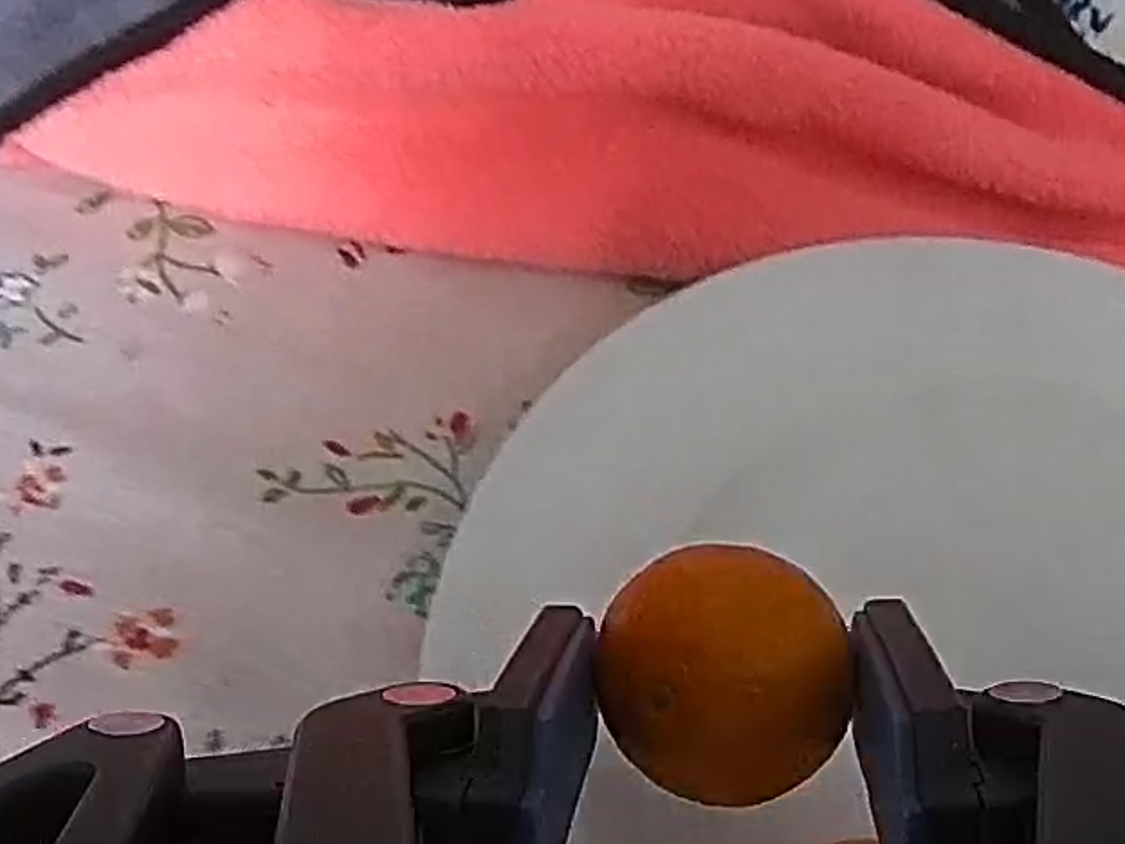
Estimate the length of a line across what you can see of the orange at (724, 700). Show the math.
True span ≈ 2.9 cm
Edges: (724, 545), (724, 807)
Span in pixels = 807 - 545 = 262 px
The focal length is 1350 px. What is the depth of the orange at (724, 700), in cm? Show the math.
Depth = focal length * true span / span in pixels = 1350 * 2.9 / 262 = 14.9 cm
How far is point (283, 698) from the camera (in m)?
0.181
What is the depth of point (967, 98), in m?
0.273
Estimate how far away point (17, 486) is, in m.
0.193
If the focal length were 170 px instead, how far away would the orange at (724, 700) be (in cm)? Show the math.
Depth = focal length * true span / span in pixels = 170 * 2.9 / 262 = 1.9 cm
